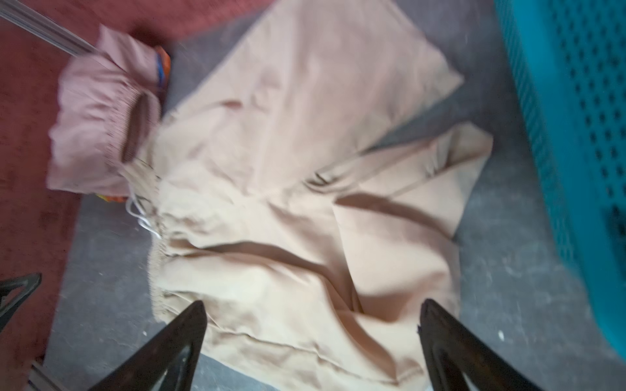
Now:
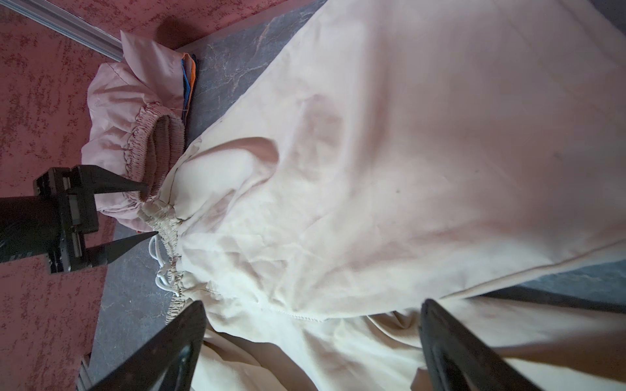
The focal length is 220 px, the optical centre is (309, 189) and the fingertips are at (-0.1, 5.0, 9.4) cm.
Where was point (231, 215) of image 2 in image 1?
[209, 144]
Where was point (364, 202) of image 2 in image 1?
[297, 112]
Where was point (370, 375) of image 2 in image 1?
[313, 221]
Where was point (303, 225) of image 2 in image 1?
[261, 141]
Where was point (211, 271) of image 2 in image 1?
[195, 189]
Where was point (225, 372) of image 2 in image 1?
[210, 259]
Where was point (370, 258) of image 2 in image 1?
[303, 143]
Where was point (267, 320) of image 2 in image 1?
[241, 218]
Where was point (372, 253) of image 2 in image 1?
[305, 141]
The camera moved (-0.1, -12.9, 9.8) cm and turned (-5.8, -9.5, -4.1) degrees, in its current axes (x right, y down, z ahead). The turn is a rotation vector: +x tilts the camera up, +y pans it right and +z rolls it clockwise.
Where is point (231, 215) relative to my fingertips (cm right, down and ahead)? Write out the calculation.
In image 1: (209, 144)
Lens distortion: small
With the camera's turn undone = (209, 144) rotated by (5.8, 9.5, 4.1) degrees = (252, 118)
Disparity in y = 118 - 215 = -97 px
Pixels from centre = 118 - 189 = -71 px
Depth = (focal length * move down - pixels from centre * move ahead) / disparity = (220 * (-12.9) - (-71) * 9.8) / (-97) = (-2838 - (-695.8)) / (-97) = -2142.2 / (-97) = 22.1 cm
Right of the camera: about -7.8 cm
Down from the camera: about 2.4 cm
From the fingertips = (right, down, depth) - fingertips = (-7.8, 2.4, 22.1) - (-0.1, 5.0, 9.4) = (-7.7, -2.6, 12.7) cm
Between the fingers? no
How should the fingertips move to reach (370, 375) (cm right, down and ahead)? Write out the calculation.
In image 1: (313, 221)
Lens distortion: small
With the camera's turn undone = (313, 221) rotated by (5.8, 9.5, 4.1) degrees = (348, 200)
Disparity in y = 200 - 375 = -175 px
Pixels from centre = 200 - 189 = 11 px
Depth = (focal length * move down - pixels from centre * move ahead) / disparity = (220 * (-12.9) - 11 * 9.8) / (-175) = (-2838 - 107.8) / (-175) = -2945.8 / (-175) = 16.8 cm
Right of the camera: about 4.7 cm
Down from the camera: about 13.3 cm
From the fingertips = (right, down, depth) - fingertips = (4.7, 13.3, 16.8) - (-0.1, 5.0, 9.4) = (4.8, 8.3, 7.4) cm
Between the fingers? no
